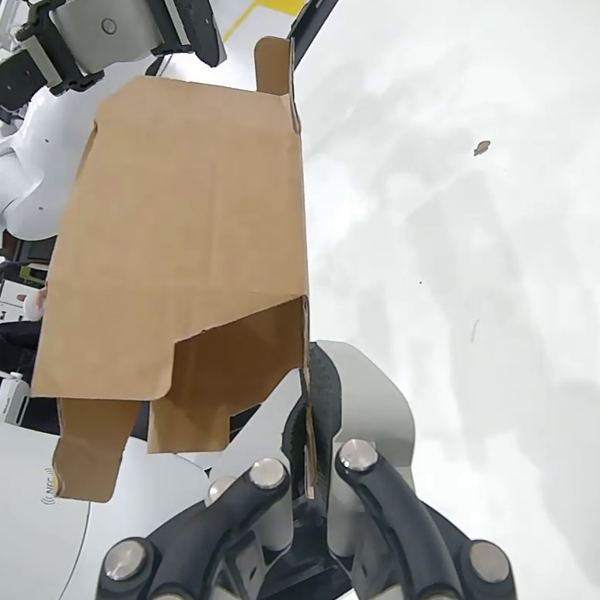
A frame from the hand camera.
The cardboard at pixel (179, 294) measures seven centimetres across.
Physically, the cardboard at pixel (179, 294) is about sixteen centimetres in length.
